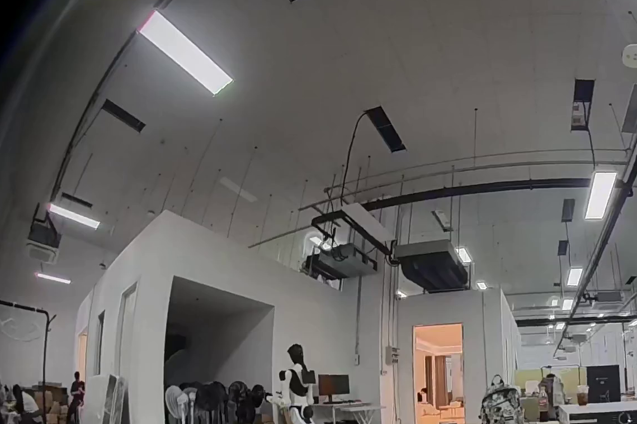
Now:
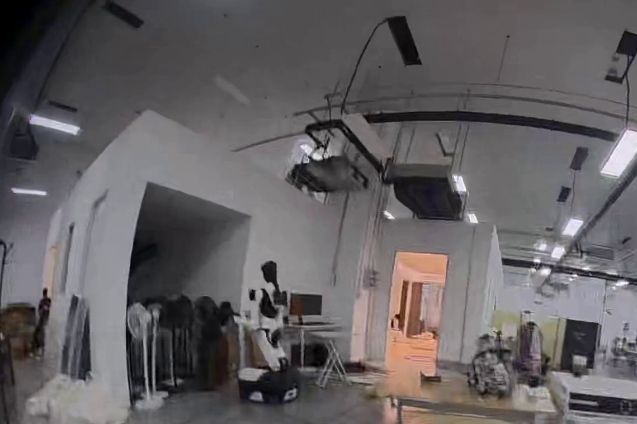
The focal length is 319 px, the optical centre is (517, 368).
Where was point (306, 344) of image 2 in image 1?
[338, 421]
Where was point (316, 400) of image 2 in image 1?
out of view
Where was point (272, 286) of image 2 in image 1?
[300, 366]
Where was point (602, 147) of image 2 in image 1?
[582, 194]
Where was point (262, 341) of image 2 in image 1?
[295, 417]
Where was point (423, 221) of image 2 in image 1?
[434, 295]
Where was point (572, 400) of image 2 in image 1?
[573, 421]
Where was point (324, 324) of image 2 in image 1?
[353, 401]
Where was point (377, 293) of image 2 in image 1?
[401, 368]
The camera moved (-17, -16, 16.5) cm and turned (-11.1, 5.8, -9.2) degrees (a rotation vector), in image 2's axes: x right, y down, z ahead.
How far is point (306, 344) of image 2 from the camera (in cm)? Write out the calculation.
In image 1: (338, 421)
Lens distortion: too large to triangulate
Depth ≈ 456.2 cm
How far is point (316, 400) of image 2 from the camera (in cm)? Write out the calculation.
In image 1: out of view, so can't triangulate
Depth ≈ 339.7 cm
